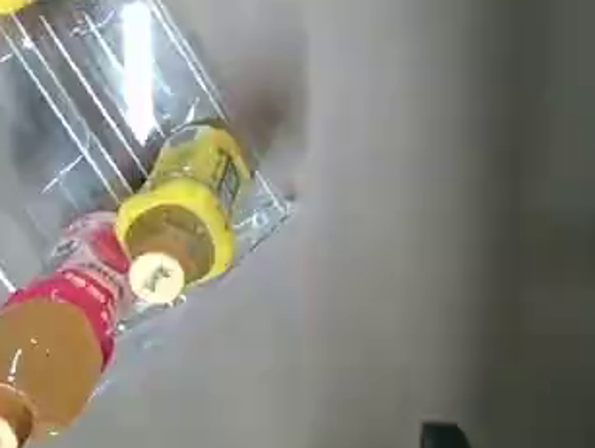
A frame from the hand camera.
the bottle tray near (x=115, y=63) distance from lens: 22.0 inches
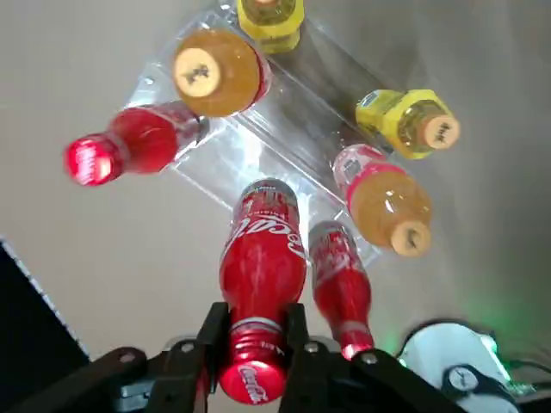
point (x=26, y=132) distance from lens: 20.6 inches
